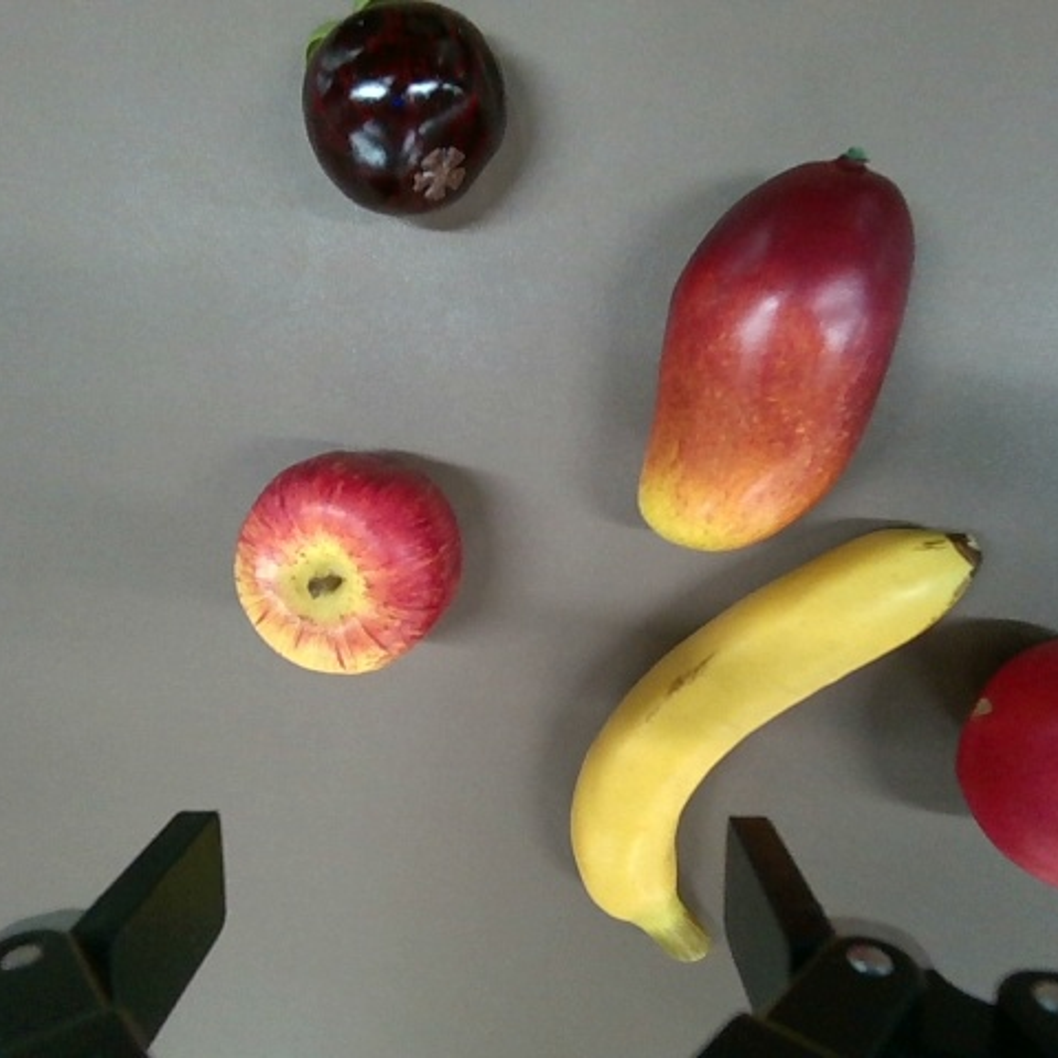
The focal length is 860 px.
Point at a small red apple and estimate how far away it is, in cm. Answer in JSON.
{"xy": [351, 541], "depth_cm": 26.0}
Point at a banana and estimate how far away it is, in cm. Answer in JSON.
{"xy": [884, 585], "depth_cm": 26.9}
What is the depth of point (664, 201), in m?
0.284
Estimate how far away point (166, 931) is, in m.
0.128
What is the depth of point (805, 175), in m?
0.240
